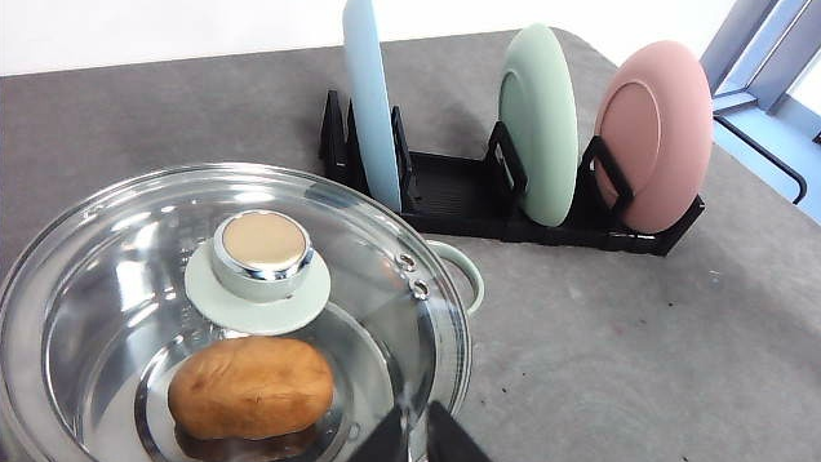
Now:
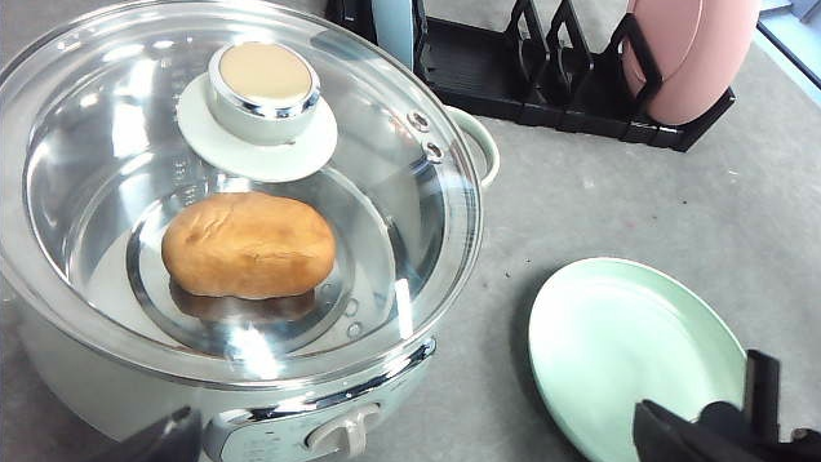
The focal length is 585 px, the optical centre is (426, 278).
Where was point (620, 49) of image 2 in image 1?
[592, 167]
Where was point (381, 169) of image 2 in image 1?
[377, 299]
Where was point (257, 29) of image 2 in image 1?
[255, 187]
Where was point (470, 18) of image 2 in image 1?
[451, 149]
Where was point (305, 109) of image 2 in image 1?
[301, 268]
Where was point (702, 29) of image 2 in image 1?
[663, 149]
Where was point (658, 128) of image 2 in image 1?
[636, 236]
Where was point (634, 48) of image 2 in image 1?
[604, 167]
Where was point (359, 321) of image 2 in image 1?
hidden
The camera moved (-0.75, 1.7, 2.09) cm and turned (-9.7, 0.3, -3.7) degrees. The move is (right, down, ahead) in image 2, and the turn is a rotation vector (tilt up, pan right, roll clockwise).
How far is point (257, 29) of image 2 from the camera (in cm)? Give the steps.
In image 1: (255, 187)
Lens distortion: small
Without the rotation = (255, 187) rotated by (9.7, -0.3, 3.7) degrees = (254, 70)
Parallax in y = 70 − 29 = 41 px
Pixels from centre = 70 − 278 = -208 px
Depth = (focal length × move down − pixels from centre × move ahead) ÷ parallax = (585 × 1.7 − (-208) × 2.09) ÷ 41 = (994.5 − (-434.72)) ÷ 41 = 1429.22 ÷ 41 = 34.9 cm
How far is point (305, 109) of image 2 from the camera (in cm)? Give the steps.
In image 1: (301, 268)
Lens distortion: small
Without the rotation = (301, 268) rotated by (9.7, -0.3, 3.7) degrees = (300, 159)
Parallax in y = 159 − 109 = 50 px
Pixels from centre = 159 − 278 = -119 px
Depth = (focal length × move down − pixels from centre × move ahead) ÷ parallax = (585 × 1.7 − (-119) × 2.09) ÷ 50 = (994.5 − (-248.71)) ÷ 50 = 1243.21 ÷ 50 = 24.9 cm
